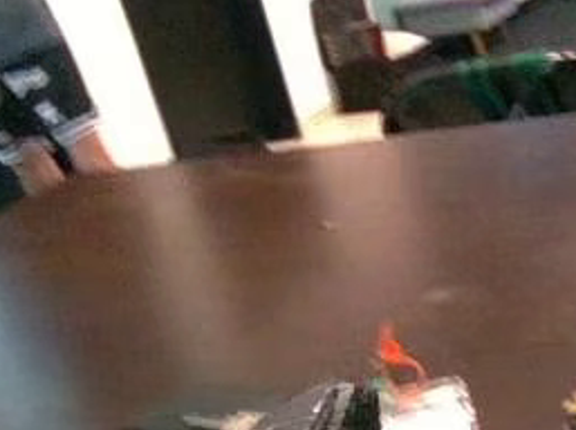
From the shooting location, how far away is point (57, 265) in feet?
3.268

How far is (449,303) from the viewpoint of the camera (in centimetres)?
64.1

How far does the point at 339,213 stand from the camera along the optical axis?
2.961 ft

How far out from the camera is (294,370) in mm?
610

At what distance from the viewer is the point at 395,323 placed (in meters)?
0.631

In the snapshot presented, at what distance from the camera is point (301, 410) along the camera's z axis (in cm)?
9.9

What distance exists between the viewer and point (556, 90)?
1.146 meters
